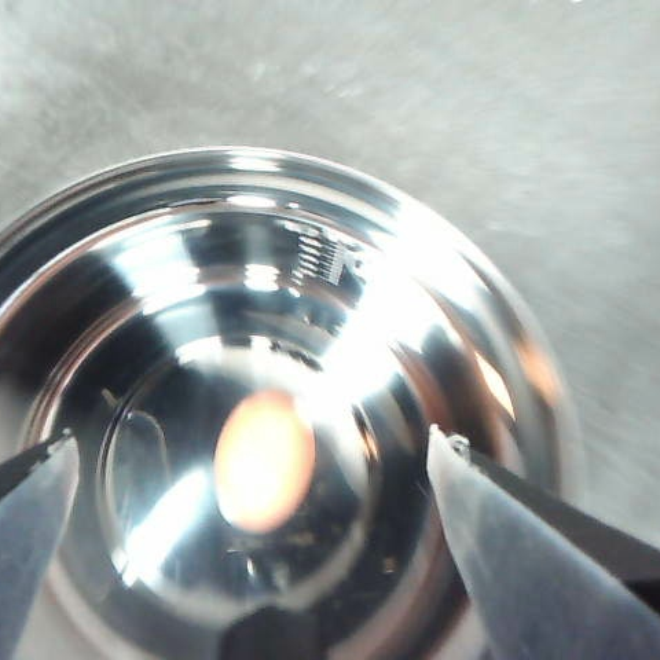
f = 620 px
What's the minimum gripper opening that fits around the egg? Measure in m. around 0.046 meters
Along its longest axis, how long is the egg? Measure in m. around 0.066 meters
